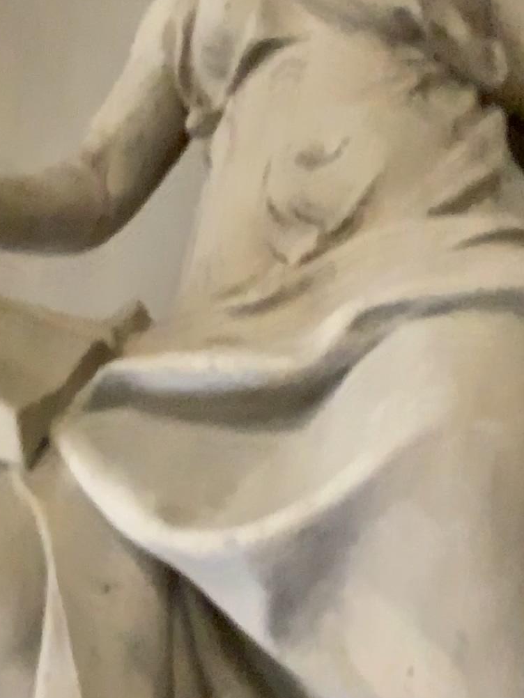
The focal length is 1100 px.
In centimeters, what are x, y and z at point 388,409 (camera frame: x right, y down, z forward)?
(12, 6, 109)

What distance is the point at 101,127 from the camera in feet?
7.47

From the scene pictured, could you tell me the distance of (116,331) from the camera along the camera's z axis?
1673mm

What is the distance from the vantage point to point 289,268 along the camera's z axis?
179cm

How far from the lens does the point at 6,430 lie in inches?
54.8

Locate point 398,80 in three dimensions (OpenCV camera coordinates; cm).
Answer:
(24, -48, 199)

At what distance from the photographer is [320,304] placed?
1.47 metres

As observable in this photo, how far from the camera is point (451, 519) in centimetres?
103

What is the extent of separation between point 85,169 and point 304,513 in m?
1.32

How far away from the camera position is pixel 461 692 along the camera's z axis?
1.06 metres

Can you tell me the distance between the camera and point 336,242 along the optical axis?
5.79ft

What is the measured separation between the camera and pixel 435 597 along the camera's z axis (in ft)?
3.43

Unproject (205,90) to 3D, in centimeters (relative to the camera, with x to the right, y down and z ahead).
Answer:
(-12, -53, 225)
